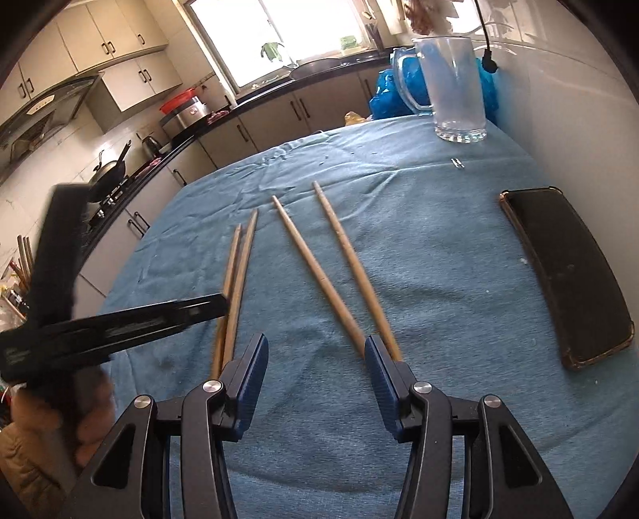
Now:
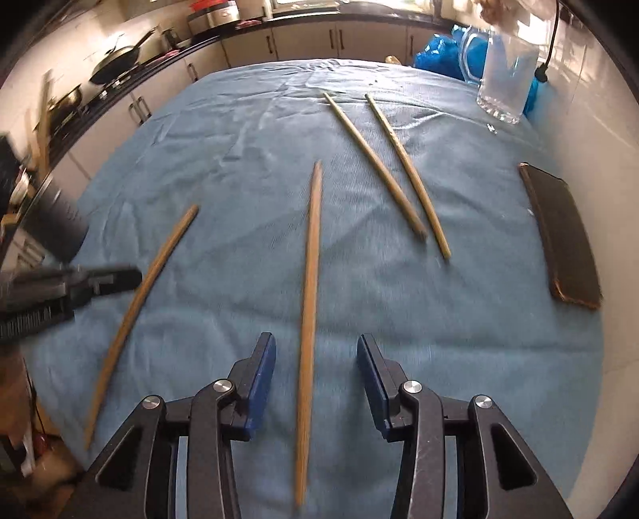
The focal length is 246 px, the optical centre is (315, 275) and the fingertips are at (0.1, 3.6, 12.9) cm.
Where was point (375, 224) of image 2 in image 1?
[324, 363]
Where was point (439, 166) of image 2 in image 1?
[399, 254]
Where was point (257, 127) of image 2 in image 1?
[215, 258]
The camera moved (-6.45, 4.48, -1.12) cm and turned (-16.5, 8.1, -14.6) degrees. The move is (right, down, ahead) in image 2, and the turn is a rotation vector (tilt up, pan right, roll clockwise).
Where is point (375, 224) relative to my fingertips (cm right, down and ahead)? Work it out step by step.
Same point in image 1: (324, 363)
Lens distortion: small
Corrected for the turn = (324, 363) rotated by (16.5, -8.1, 14.6) degrees = (277, 285)
Disparity in x = 277 - 375 = -98 px
Pixels from centre = 277 - 315 = -38 px
Depth = (focal length * move right - pixels from centre * move ahead) / disparity = (246 * (-6.45) - (-38) * (-1.12)) / (-98) = (-1586.7 - 42.56) / (-98) = -1629.26 / (-98) = 16.6 cm
Right of the camera ≈ 4.2 cm
Down from the camera ≈ -3.5 cm
Offset = (right, down, depth) - fingertips = (4.2, -3.5, 16.6) - (0.1, 3.6, 12.9) = (4.1, -7.1, 3.7) cm
Would closing now pinch that exact spot? no
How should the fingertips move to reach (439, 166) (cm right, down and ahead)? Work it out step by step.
Same point in image 1: (399, 254)
Lens distortion: too large to triangulate
Estimated depth ≈ 18.2 cm
Right of the camera ≈ 11.0 cm
Down from the camera ≈ -9.6 cm
Offset = (right, down, depth) - fingertips = (11.0, -9.6, 18.2) - (0.1, 3.6, 12.9) = (10.9, -13.2, 5.3) cm
Would closing now pinch that exact spot? no
